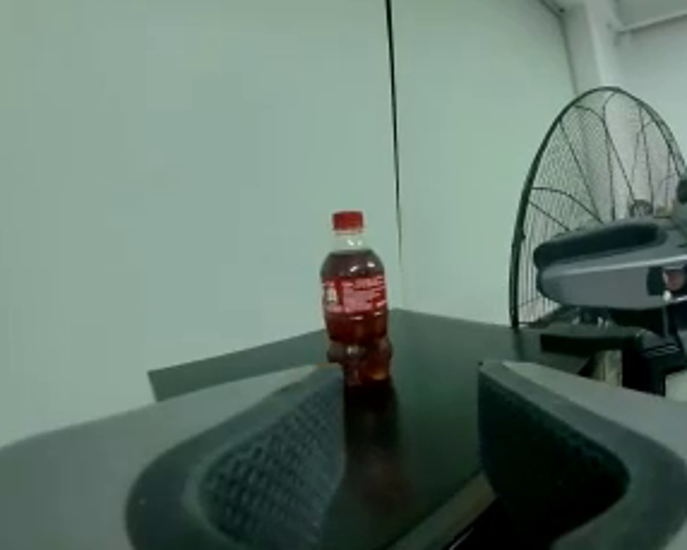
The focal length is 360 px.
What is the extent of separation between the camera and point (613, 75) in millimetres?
1942

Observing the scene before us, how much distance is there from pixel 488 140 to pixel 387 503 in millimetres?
1424

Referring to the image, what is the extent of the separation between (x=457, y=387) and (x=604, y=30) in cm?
305.3

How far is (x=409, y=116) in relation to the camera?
1.05m

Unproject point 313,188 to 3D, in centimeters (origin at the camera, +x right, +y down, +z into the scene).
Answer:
(-7.8, -21.1, 89.0)

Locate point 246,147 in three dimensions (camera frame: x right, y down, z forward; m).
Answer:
(-0.224, -0.274, 0.778)

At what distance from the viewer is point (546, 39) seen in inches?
63.89

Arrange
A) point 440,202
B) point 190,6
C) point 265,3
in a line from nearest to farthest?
point 190,6, point 265,3, point 440,202

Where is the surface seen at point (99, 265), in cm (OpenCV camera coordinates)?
(-45.2, 0.0, 64.3)

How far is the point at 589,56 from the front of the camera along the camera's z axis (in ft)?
5.66

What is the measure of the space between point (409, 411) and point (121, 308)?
61.6cm

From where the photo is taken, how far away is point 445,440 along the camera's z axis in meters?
0.23

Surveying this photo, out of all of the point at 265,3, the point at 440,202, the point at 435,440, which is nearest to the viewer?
the point at 435,440

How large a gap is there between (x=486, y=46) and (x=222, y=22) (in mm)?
1156

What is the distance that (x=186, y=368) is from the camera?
42.0 cm

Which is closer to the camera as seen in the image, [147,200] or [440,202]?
[147,200]

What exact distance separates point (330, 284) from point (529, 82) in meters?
1.80

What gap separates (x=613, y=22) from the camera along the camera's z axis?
1.93 meters

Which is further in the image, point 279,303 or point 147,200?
point 279,303

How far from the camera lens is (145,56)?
621mm

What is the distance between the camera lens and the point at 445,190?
1.18 m

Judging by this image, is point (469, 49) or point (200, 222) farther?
point (469, 49)

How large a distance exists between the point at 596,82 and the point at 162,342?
2612 mm
